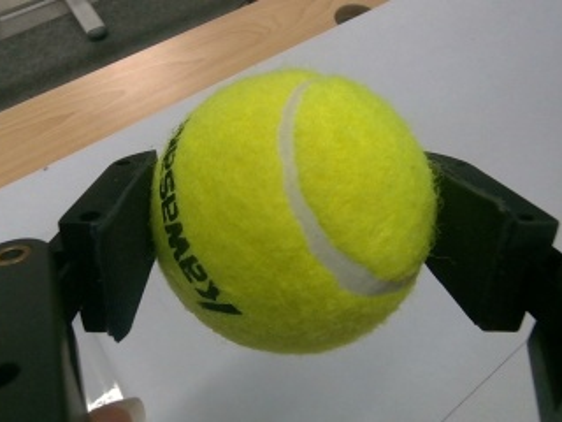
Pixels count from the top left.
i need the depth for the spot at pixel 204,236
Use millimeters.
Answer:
61 millimeters.
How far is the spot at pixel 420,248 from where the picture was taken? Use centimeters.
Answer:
6.9 centimeters.
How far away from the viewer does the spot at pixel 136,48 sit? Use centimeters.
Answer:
130.6 centimeters.
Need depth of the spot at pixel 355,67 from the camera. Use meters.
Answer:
0.355 meters.
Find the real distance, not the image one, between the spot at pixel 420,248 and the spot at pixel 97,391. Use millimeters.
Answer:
218 millimeters.
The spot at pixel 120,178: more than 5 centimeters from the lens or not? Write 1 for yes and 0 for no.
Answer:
1
